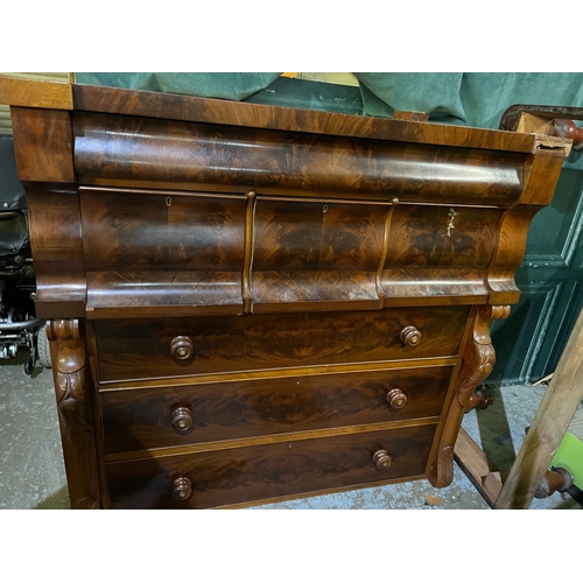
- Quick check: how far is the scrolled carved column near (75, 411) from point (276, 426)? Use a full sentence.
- The real-world distance between the scrolled carved column near (75, 411) and point (276, 426) is approximately 0.60 metres.
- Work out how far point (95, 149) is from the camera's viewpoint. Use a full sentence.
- The depth of point (95, 149) is 1.19 metres.
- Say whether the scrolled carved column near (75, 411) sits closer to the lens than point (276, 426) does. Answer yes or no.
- Yes.
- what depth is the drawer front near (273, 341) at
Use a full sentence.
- Seen from the camera, the drawer front near (273, 341) lies at a depth of 1.51 metres.
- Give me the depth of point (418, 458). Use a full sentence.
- The z-distance from the camera to point (418, 458) is 1.87 metres.
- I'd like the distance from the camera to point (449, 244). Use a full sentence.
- Point (449, 244) sits 1.53 metres from the camera.
